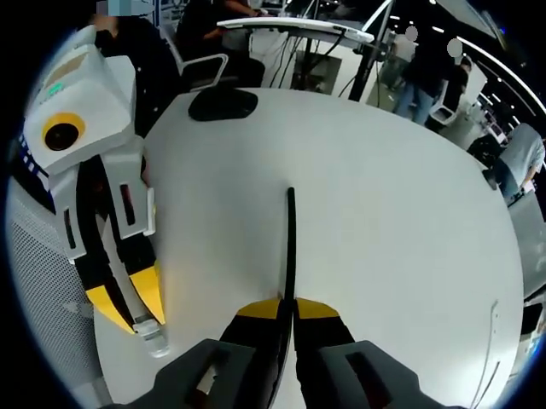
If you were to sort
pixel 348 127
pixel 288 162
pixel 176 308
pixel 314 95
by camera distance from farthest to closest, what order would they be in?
pixel 314 95 → pixel 348 127 → pixel 288 162 → pixel 176 308

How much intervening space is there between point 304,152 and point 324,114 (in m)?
0.106

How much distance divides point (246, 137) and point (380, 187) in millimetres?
166

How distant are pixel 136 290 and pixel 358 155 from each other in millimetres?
261

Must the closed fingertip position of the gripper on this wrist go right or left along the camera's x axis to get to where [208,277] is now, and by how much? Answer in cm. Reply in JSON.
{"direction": "left", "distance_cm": 5.8}

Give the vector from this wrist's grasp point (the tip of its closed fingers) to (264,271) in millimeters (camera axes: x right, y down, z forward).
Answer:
(-16, -17, 4)

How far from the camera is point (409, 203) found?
0.589 feet

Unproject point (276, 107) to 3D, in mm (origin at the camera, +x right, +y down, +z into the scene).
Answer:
(-6, -155, 238)

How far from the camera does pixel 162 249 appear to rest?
0.412 ft

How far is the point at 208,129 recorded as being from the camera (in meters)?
0.200

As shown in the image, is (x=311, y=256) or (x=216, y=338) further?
(x=311, y=256)

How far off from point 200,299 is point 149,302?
0.040 m

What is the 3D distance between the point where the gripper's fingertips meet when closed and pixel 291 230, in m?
0.050

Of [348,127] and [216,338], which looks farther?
[348,127]

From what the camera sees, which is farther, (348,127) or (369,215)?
(348,127)

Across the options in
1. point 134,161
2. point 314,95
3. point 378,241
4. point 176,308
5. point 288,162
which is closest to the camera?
point 134,161

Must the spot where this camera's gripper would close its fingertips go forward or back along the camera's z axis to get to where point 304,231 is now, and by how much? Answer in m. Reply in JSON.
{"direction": "forward", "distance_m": 0.023}

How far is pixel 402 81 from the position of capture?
231.2 cm

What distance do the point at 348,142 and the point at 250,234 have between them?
174 mm

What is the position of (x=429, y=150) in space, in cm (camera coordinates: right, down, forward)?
(30.5, -12.6, 26.0)

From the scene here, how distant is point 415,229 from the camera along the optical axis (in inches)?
6.39

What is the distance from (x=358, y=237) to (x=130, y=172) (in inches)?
7.28

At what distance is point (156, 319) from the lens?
0.093 m

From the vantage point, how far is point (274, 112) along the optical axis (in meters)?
0.231

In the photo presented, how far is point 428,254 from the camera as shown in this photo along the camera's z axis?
149mm

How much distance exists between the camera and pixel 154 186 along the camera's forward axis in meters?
0.153

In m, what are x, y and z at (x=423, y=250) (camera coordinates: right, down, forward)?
(0.158, 0.044, 0.150)
